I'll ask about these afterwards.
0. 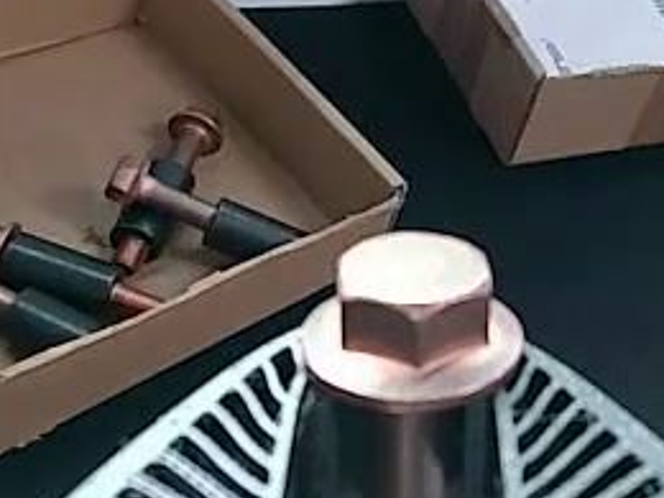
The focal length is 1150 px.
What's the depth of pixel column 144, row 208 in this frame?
roughly 16.0 inches
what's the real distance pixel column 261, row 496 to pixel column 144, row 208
roughly 12.3 inches
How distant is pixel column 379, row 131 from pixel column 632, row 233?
roughly 4.5 inches
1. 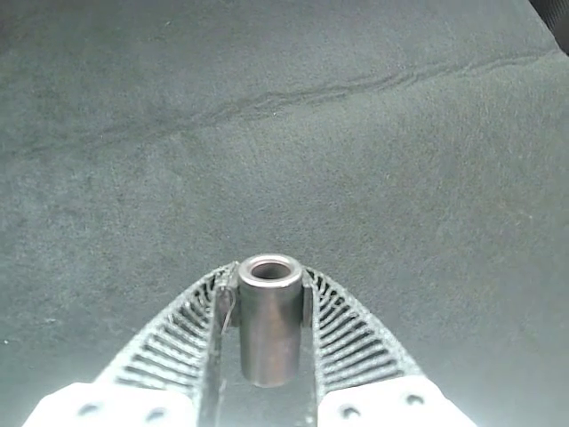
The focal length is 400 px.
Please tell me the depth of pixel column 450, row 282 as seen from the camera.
roughly 11.6 inches
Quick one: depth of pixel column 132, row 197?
roughly 9.8 inches
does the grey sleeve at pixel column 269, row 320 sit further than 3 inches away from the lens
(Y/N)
Y
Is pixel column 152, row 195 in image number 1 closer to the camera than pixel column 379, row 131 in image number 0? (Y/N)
Y
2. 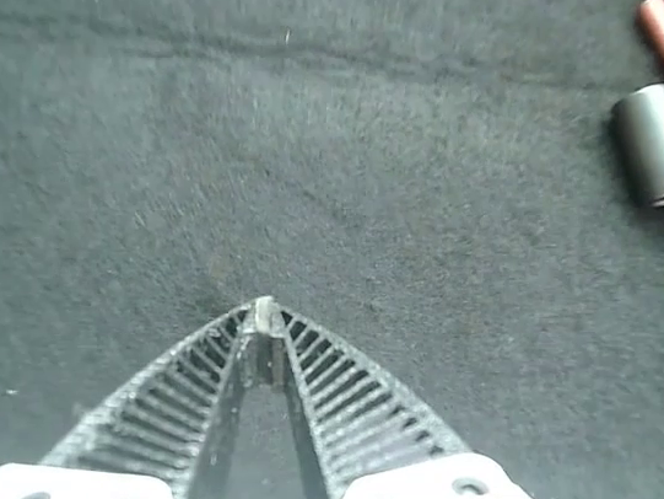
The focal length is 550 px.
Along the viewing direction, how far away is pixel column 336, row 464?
roughly 3.3 inches
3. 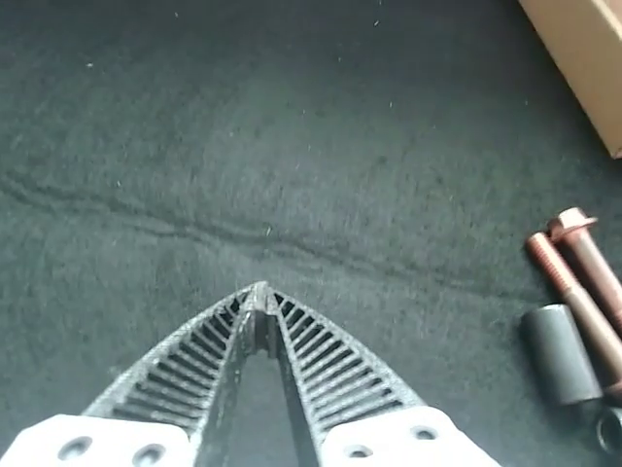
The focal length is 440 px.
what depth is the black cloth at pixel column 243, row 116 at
roughly 8.6 inches
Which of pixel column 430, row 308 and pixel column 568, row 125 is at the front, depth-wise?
pixel column 430, row 308
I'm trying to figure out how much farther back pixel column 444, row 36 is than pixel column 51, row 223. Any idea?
roughly 2.9 inches
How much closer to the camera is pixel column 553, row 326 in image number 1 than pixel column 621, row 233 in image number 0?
6.2 inches
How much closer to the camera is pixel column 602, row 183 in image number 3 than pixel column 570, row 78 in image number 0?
9.0 inches
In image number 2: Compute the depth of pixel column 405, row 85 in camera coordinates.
roughly 7.2 inches
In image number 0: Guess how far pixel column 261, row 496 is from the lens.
roughly 4.0 inches
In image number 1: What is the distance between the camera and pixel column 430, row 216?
roughly 12.2 inches
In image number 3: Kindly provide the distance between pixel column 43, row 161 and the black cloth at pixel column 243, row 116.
roughly 3.6 inches
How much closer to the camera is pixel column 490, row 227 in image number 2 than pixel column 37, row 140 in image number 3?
1.2 inches
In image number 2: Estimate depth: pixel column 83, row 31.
roughly 7.4 inches
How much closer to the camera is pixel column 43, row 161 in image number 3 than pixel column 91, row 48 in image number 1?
3.0 inches
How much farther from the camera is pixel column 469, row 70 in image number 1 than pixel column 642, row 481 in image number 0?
10.9 inches
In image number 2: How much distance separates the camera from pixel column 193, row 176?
roughly 7.0 inches
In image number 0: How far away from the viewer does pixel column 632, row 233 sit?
roughly 18.4 inches
